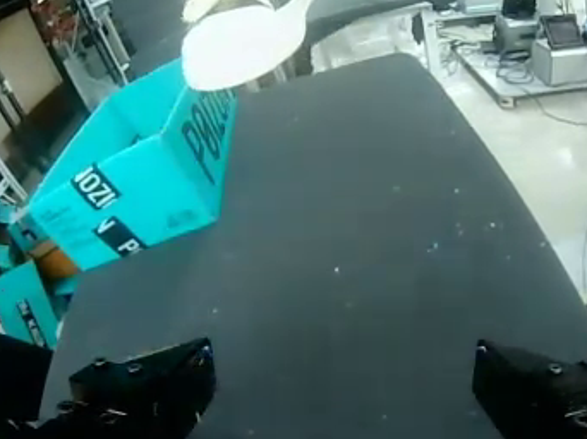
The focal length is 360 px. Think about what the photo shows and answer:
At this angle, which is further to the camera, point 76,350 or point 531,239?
point 76,350

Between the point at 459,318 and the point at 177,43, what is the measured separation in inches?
64.67

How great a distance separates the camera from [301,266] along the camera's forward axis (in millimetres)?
401

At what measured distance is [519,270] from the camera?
29.7cm

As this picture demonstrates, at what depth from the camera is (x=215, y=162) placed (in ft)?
1.862

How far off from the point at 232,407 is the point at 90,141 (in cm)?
59.8

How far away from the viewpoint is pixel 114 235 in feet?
1.663

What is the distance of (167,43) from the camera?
59.56 inches

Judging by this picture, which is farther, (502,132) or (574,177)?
(502,132)

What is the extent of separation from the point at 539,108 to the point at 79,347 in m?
2.112

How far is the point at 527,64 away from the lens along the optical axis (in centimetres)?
166.1

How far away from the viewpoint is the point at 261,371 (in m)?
0.327

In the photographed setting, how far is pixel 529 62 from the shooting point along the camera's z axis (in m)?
1.635

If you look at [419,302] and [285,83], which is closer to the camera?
[419,302]

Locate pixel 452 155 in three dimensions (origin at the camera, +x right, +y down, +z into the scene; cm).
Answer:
(20.9, -8.7, 44.2)

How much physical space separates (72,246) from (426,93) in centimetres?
64.8

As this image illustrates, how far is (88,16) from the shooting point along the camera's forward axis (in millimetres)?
2977

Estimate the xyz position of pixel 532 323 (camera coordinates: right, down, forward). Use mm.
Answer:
(207, 93, 257)

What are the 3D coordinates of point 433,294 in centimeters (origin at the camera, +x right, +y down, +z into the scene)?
(13.0, 7.1, 31.8)

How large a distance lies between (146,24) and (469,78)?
1.893 metres

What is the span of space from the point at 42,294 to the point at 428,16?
1.981 meters

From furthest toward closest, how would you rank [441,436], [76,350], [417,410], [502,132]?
1. [502,132]
2. [76,350]
3. [417,410]
4. [441,436]

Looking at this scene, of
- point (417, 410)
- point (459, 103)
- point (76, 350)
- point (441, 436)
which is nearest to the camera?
point (441, 436)
